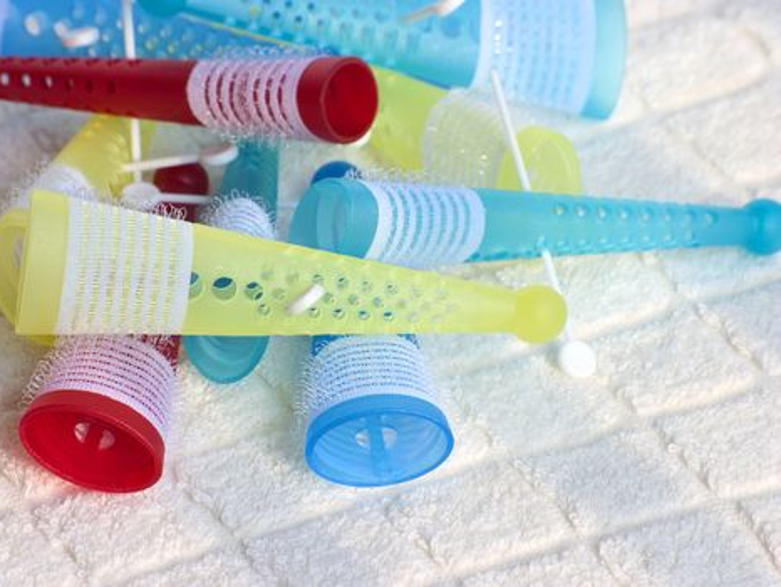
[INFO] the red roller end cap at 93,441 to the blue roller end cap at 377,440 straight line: 43 mm
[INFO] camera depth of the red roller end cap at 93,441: 319 mm
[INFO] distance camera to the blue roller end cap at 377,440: 322 mm
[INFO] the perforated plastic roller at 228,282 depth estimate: 320 mm
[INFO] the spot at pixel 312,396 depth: 322 mm
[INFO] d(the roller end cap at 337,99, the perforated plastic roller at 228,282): 41 mm
